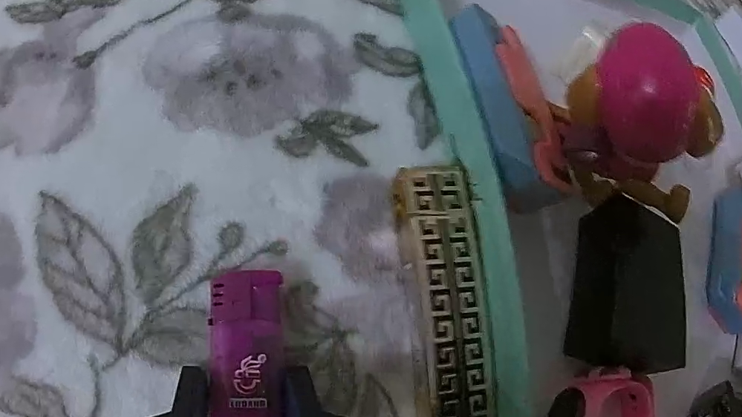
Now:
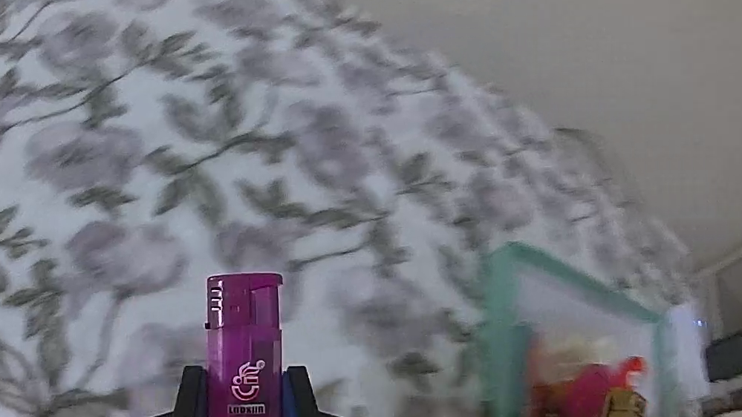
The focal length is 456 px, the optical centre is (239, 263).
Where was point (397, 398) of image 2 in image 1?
[306, 191]
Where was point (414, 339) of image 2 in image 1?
[313, 90]
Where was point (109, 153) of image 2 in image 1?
out of view
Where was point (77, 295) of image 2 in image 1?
out of view
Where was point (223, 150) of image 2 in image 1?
out of view
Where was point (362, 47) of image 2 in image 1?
out of view
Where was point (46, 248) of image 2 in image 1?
out of view
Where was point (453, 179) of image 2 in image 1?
out of view
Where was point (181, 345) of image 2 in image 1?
out of view
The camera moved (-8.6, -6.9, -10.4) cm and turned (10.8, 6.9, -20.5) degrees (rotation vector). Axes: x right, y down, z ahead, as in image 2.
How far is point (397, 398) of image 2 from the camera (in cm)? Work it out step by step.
In image 1: (306, 191)
Lens distortion: too large to triangulate
Depth ≈ 24.6 cm
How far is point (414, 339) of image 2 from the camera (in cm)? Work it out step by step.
In image 1: (313, 90)
Lens distortion: too large to triangulate
Depth ≈ 26.3 cm
